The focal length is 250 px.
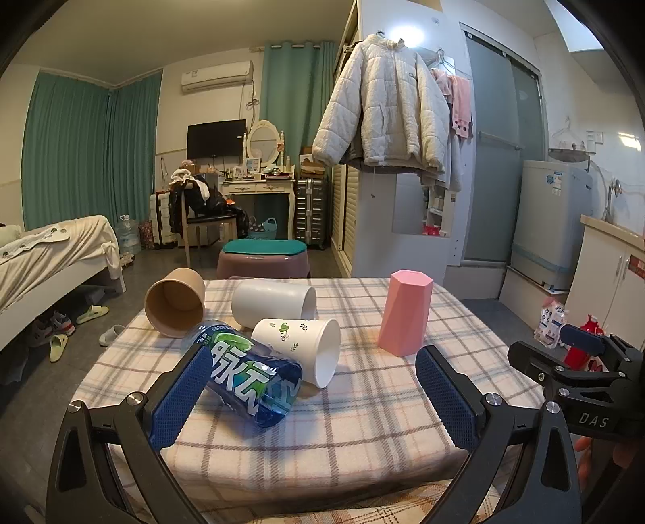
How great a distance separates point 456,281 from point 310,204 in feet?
4.974

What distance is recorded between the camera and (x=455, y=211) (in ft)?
4.334

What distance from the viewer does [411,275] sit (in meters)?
0.294

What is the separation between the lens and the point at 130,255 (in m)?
2.040

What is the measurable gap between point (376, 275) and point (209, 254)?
169.5cm

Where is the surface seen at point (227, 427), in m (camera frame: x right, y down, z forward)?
(-0.079, 0.141, 0.189)

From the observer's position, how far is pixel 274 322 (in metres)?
0.264

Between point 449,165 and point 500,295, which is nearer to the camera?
point 449,165

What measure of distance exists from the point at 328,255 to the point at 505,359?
2.206 meters

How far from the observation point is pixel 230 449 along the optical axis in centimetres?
16.7

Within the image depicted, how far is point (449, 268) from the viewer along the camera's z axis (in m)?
1.456

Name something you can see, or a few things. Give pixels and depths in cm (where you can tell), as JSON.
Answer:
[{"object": "television", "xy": [215, 139], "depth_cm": 240.9}, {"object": "bed", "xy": [52, 250]}, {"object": "glass sliding door", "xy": [504, 140]}, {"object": "white paper cup", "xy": [300, 348], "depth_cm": 22.6}, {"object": "air conditioner", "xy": [217, 76], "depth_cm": 203.0}, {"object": "washing machine", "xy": [552, 218]}]

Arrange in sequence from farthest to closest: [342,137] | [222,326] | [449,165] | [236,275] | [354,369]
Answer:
[449,165]
[342,137]
[236,275]
[354,369]
[222,326]

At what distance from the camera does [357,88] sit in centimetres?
89.0

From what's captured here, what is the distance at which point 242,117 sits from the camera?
236.8 centimetres

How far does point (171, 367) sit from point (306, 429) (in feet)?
0.586

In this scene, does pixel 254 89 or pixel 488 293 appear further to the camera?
pixel 254 89

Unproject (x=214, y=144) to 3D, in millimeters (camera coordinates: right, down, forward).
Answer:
(-1152, -1535, 2430)
